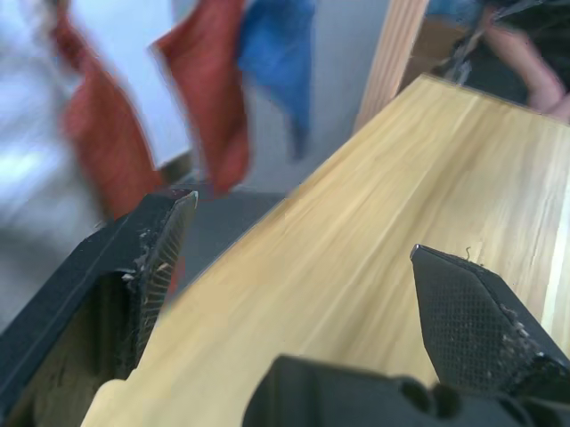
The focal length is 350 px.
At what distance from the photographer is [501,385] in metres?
0.067

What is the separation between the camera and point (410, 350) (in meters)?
0.236

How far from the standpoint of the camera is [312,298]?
275 mm

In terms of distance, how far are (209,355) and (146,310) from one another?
191mm

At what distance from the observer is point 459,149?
372 mm

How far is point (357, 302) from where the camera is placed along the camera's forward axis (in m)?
0.267

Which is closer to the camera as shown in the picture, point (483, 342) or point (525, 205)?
point (483, 342)

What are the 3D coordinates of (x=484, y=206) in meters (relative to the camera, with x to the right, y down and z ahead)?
(0.179, -0.005, 0.312)

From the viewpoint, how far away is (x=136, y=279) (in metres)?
0.062

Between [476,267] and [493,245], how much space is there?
0.779ft

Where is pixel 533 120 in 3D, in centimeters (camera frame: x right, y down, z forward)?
(27.8, -10.3, 38.9)

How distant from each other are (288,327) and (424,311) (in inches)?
6.98

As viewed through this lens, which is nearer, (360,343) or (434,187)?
(360,343)

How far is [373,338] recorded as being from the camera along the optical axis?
0.805 ft

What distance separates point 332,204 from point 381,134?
0.127 m

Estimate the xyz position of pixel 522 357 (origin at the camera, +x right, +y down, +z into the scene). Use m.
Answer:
(0.043, 0.027, 0.063)

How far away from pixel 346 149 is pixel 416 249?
309 mm

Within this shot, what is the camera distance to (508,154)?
35.7 centimetres

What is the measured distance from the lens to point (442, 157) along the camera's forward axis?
368 millimetres

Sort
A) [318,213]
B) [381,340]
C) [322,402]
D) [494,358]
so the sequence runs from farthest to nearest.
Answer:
[318,213], [381,340], [494,358], [322,402]

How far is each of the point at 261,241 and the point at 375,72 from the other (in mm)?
353

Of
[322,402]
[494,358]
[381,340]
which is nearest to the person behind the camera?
[322,402]

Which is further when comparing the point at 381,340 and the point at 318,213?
the point at 318,213
